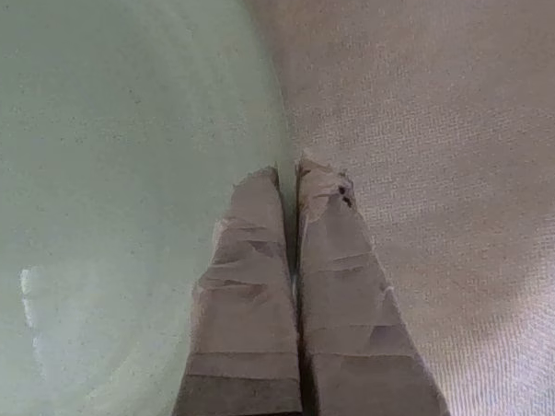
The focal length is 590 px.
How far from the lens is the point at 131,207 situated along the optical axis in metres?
0.16

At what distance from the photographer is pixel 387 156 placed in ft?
0.44

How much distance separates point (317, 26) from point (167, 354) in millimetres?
95

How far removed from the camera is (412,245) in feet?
0.43

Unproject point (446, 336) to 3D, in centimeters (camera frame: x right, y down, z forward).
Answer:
(3.6, 2.7, 12.7)

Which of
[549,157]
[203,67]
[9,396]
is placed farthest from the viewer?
[9,396]

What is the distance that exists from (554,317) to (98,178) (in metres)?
0.12

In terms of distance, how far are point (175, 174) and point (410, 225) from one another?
0.06 m

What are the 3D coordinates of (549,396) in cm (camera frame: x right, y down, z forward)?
(5.4, 3.8, 12.1)

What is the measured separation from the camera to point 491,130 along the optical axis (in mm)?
124

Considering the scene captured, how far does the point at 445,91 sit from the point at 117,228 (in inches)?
3.73

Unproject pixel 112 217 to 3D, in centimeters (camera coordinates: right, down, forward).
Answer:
(-4.7, 0.3, 16.6)

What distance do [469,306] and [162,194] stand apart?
83mm

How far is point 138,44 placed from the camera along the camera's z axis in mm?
155

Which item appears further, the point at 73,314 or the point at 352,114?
the point at 73,314

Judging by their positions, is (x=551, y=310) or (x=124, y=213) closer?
(x=551, y=310)

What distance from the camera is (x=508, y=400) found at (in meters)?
0.12

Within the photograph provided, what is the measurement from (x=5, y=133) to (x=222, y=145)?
70 mm

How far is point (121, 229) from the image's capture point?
0.543 ft

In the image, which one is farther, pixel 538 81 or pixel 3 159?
pixel 3 159

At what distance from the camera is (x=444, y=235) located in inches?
5.02

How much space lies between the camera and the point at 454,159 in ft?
0.42

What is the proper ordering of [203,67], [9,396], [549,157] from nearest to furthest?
[549,157]
[203,67]
[9,396]
